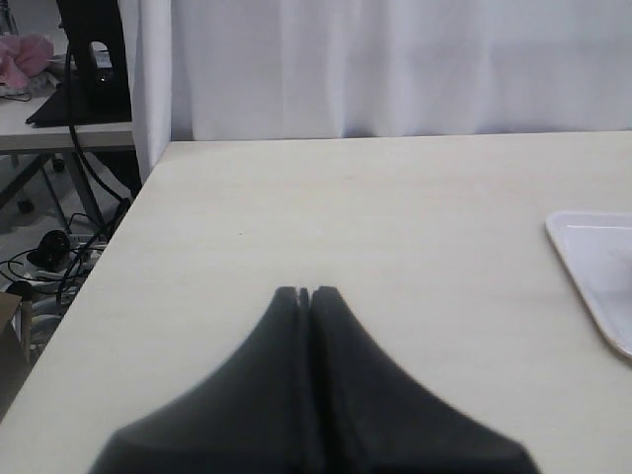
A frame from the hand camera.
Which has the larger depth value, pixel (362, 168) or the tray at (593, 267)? Pixel (362, 168)
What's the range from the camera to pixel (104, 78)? Roughly 34.4 in
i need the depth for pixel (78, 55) Roughly 33.7 in
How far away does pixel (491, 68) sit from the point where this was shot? Roughly 27.3 in
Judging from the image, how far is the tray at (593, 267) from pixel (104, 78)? Roughly 32.0 in
